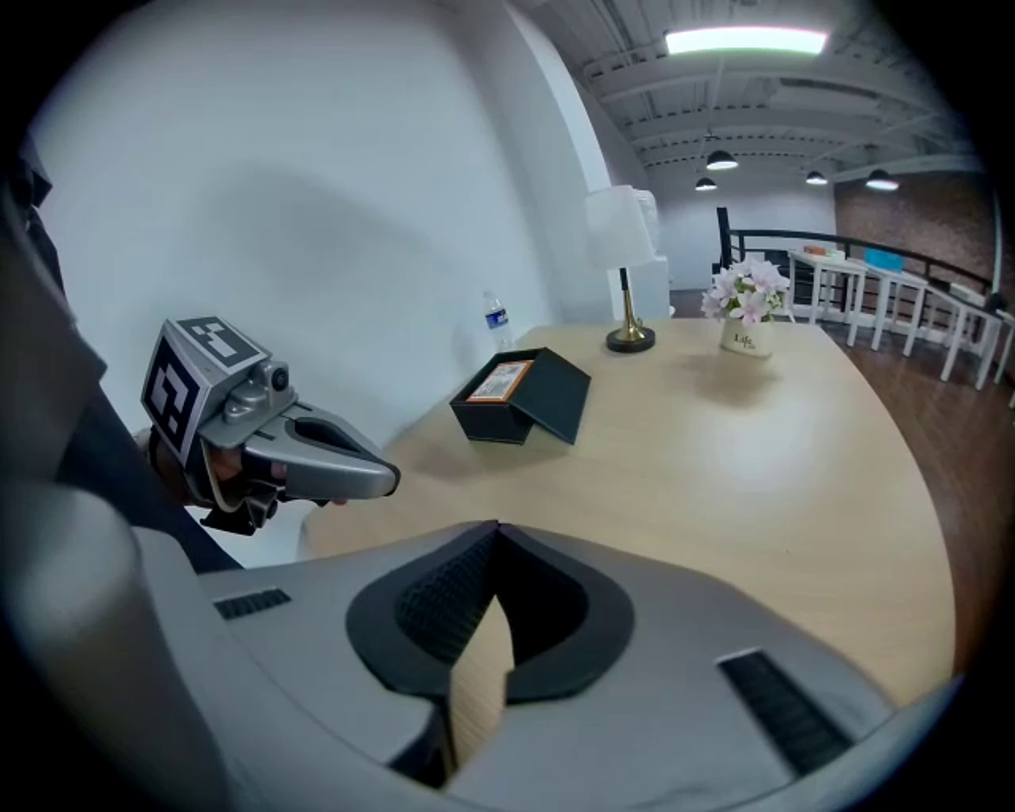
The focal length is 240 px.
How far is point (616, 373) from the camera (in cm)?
50.3
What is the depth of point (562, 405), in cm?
40.3
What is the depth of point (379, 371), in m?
0.529
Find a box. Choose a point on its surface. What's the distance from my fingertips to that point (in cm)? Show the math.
Where the fingertips would meet: at (492, 515), depth ≈ 10.7 cm
Box: at (532, 405), depth ≈ 37.5 cm
Ahead = object depth − fingertip depth = 37.5 − 10.7 = 26.8 cm
Right of the fingertips ≈ 4.5 cm
Down from the fingertips ≈ -4.9 cm
Straight-line distance = √(ahead² + right² + down²) = √(26.8² + 4.5² + (-4.9)²) = 27.6 cm
